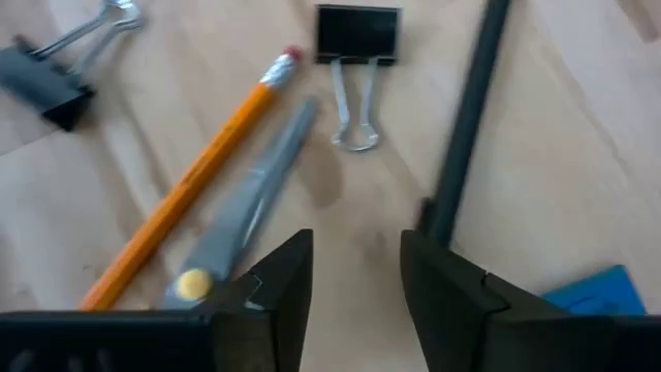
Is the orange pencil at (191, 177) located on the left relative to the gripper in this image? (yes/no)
yes
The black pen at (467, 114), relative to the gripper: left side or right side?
right
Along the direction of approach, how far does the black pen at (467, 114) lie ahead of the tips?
3.4 centimetres
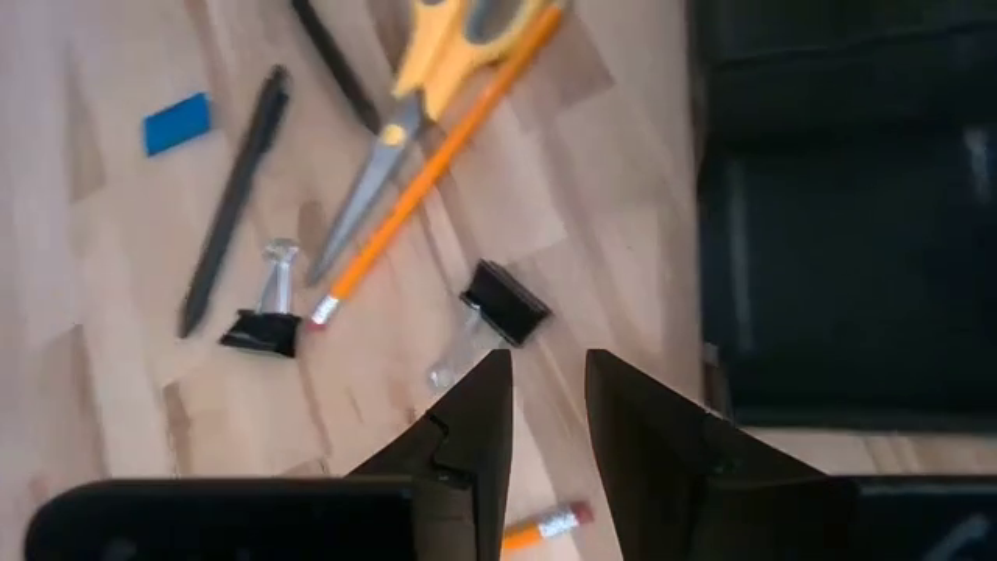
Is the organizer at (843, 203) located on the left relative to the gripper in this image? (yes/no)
no
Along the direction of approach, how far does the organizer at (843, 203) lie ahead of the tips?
7.4 centimetres
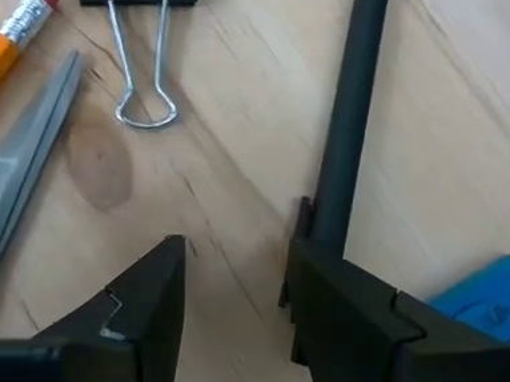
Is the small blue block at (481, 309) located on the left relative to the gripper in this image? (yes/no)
no
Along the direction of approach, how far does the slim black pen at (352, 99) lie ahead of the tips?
2.2 centimetres
